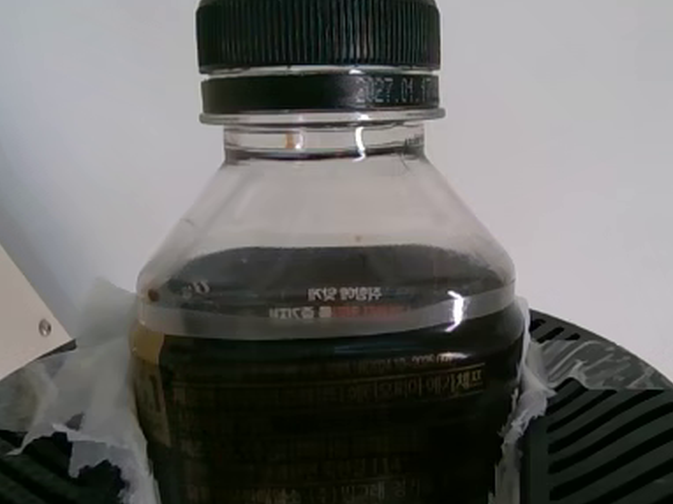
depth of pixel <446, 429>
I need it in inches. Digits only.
3.5

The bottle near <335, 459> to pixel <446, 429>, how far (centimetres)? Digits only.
1.5

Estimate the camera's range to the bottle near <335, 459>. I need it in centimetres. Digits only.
8.8

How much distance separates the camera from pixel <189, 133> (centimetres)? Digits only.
56.8

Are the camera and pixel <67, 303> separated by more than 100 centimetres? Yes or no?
no

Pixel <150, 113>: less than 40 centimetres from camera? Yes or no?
no

